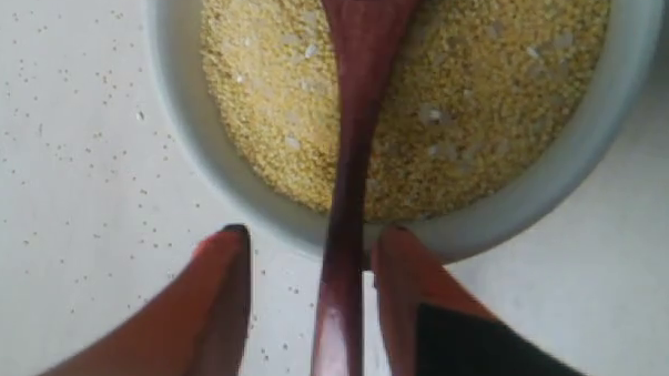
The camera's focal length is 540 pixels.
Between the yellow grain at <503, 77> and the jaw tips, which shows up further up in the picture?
The yellow grain at <503, 77>

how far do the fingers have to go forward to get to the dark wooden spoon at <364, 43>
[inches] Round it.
1 in

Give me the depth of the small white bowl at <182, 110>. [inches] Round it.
6 in

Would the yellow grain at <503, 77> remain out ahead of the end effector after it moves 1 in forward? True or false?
False

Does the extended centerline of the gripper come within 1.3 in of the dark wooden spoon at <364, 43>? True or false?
False

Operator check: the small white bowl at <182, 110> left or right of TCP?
Left

